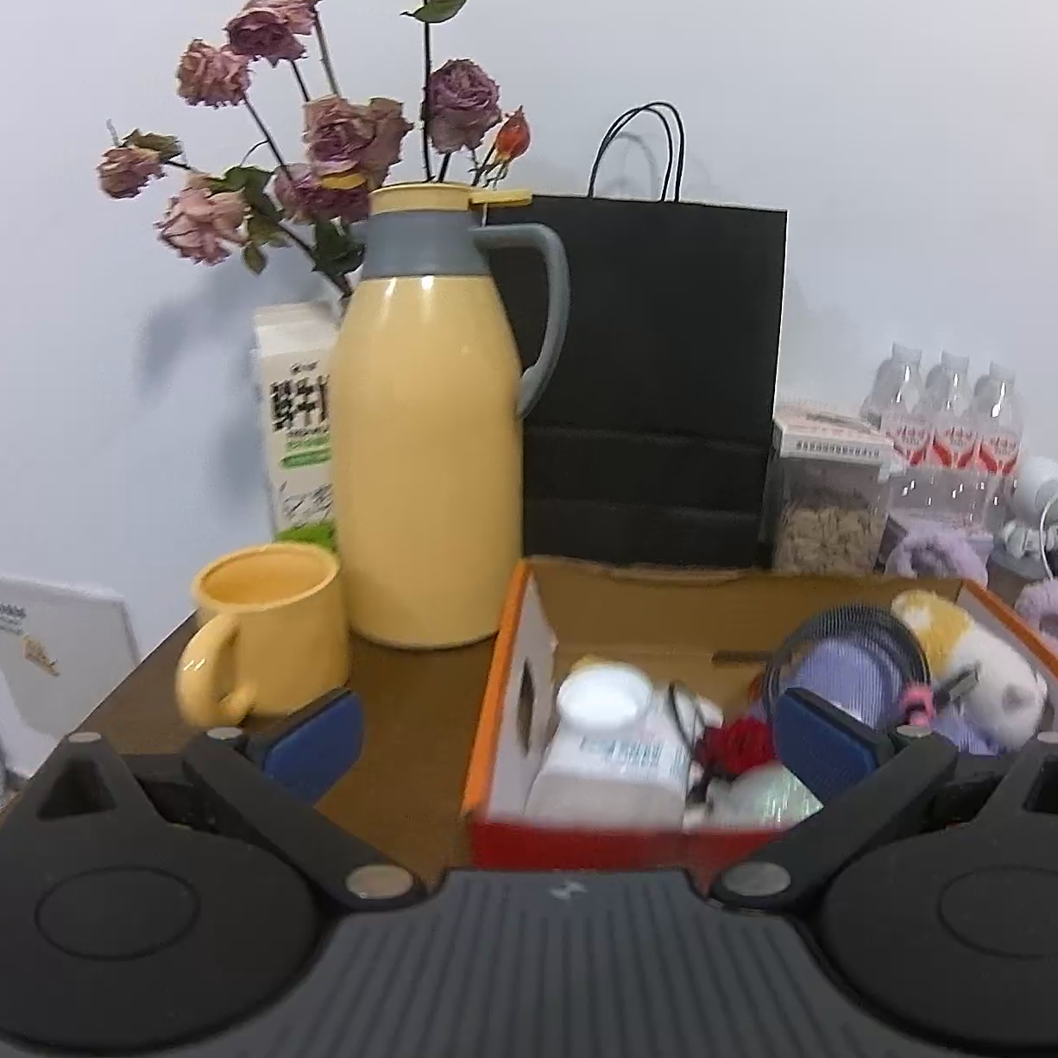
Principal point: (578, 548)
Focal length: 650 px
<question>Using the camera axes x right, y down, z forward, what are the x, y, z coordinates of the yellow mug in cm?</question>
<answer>(-16.8, 5.2, 32.8)</answer>
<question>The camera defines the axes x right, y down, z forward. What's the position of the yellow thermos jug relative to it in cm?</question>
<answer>(-8.8, -5.6, 38.7)</answer>
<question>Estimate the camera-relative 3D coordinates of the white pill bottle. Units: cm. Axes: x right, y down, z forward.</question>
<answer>(1.8, 9.1, 26.4)</answer>
